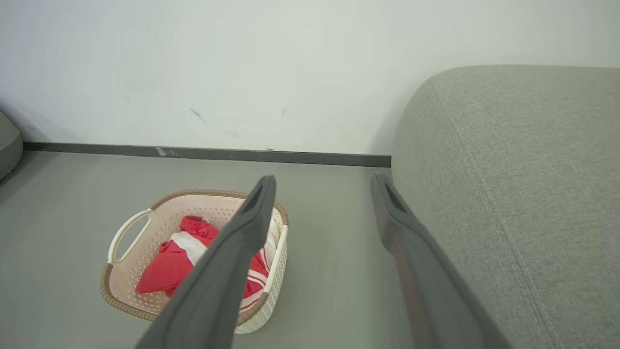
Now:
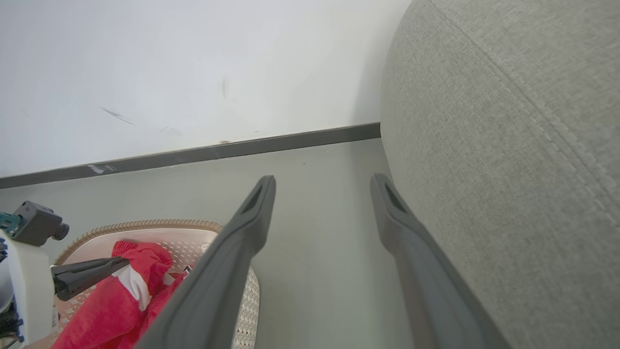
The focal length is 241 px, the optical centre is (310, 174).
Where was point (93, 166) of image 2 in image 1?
[160, 148]
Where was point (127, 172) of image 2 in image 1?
[184, 159]
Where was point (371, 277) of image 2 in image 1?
[369, 266]
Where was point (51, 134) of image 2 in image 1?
[138, 117]
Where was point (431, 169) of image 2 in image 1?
[419, 181]
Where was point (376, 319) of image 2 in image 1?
[368, 295]
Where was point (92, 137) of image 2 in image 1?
[170, 126]
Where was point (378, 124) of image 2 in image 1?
[389, 156]
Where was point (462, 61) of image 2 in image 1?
[442, 125]
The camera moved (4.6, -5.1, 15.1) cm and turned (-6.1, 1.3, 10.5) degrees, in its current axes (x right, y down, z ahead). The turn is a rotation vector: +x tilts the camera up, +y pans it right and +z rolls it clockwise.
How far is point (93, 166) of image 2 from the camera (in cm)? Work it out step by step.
Match in image 1: (160, 148)
Lens distortion: too large to triangulate
Depth ≈ 63.8 cm
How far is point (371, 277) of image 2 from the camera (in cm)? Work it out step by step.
Match in image 1: (369, 266)
Lens distortion: small
Corrected for the turn = (369, 266) rotated by (6.1, -1.3, -10.5) degrees = (374, 226)
Parallax in y = 226 - 277 = -51 px
Pixels from centre = 226 - 174 = 52 px
Depth = (focal length × move down - pixels from centre × move ahead) / parallax = (241 × (-5.1) - 52 × 15.1) / (-51) = (-1229.1 - 785.2) / (-51) = -2014.3 / (-51) = 39.5 cm
